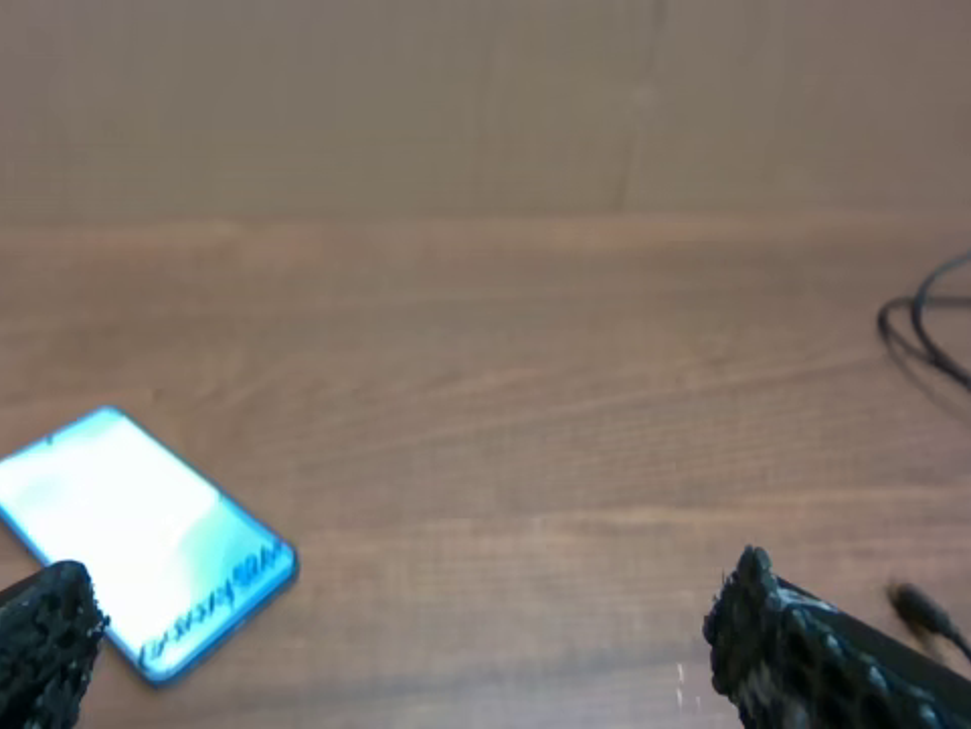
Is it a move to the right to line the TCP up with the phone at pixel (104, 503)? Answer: No
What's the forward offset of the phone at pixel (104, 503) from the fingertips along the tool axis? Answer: 0.173 m
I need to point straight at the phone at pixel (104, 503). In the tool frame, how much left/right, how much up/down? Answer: 0.146 m left; 0.119 m down
